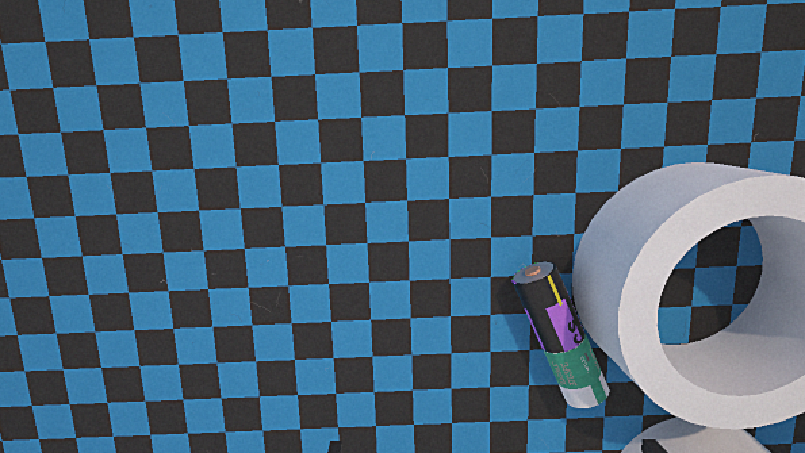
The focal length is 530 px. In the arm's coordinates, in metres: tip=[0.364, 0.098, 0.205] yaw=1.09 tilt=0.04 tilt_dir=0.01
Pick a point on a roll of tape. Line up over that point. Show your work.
Roll of tape: at (786, 315)
Spot straight below the gripper: (440, 309)
Gap right in the image ≈ 0.153 m
Gap up in the image ≈ 0.003 m
Image right, in the arm's axes = (cos(yaw), sin(yaw)) = (cos(1.09), sin(1.09)) = (0.462, 0.887)
Image up, in the arm's axes = (-sin(yaw), cos(yaw)) = (-0.887, 0.462)
Move = gap right · image right + gap up · image up = 0.153 · (0.462, 0.887) + 0.003 · (-0.887, 0.462) = (0.068, 0.137) m
New position = tip + move = (0.364, 0.098) + (0.068, 0.137) = (0.432, 0.235) m
Length of the move = √(0.068² + 0.137²) = 0.153 m
Lined up before the move (within 0.02 m)? 0.153 ≥ 0.02, so no
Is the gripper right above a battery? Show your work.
Battery: at (560, 334)
Spot straight below the gripper: (440, 309)
Gap right in the image ≈ 0.052 m
Gap up in the image ≈ -0.004 m
Image right, in the arm's axes = (cos(yaw), sin(yaw)) = (cos(1.09), sin(1.09)) = (0.462, 0.887)
Image up, in the arm's axes = (-sin(yaw), cos(yaw)) = (-0.887, 0.462)
Move = gap right · image right + gap up · image up = 0.052 · (0.462, 0.887) + (-0.004) · (-0.887, 0.462) = (0.028, 0.044) m
New position = tip + move = (0.364, 0.098) + (0.028, 0.044) = (0.392, 0.142) m
Length of the move = √(0.028² + 0.044²) = 0.052 m
Lined up (within 0.02 m)? 0.052 ≥ 0.02, so no
